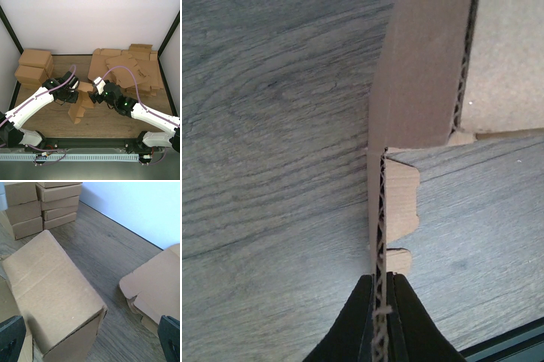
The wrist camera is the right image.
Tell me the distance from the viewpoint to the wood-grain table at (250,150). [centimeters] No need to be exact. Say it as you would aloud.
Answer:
Twenty-six centimetres
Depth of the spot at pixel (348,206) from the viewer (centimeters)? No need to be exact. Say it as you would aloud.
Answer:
Twenty-seven centimetres
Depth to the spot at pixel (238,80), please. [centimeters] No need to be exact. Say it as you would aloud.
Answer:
Twenty-five centimetres
